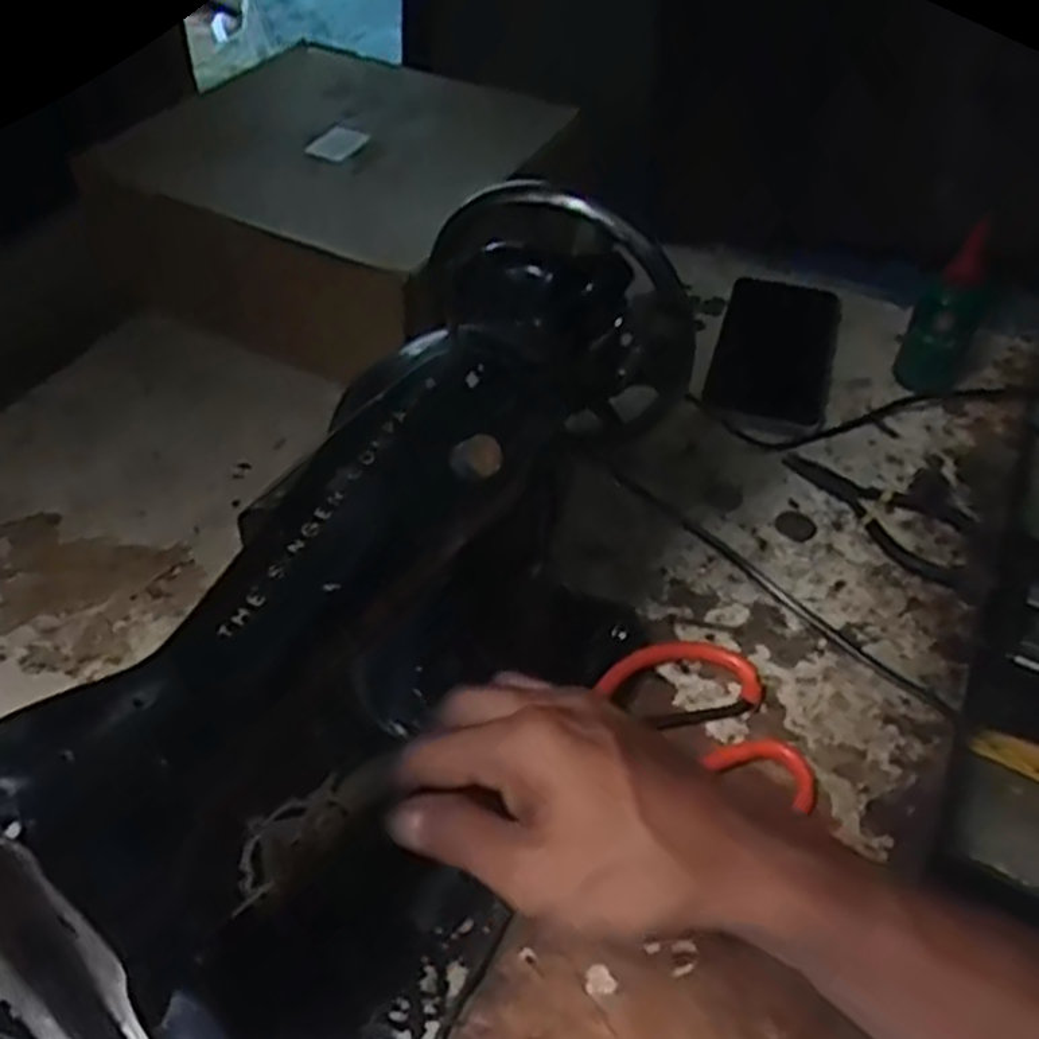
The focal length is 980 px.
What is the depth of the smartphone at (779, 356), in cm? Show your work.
Edges: (786, 282), (757, 428)
Physical size across the line of sight ≈ 10.4 cm
Size in pixels = √((786 − 757)² + (428 − 282)²) = 149 px
Depth = focal length × physical size ÷ size in pixels = 980 × 10.4 ÷ 149 = 68.4 cm
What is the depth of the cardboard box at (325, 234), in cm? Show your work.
Edges: (88, 152), (548, 149)
Physical size across the line of sight ≈ 33.1 cm
Size in pixels = √((548 − 88)² + (152 − 149)²) = 460 px
Depth = focal length × physical size ÷ size in pixels = 980 × 33.1 ÷ 460 = 70.5 cm
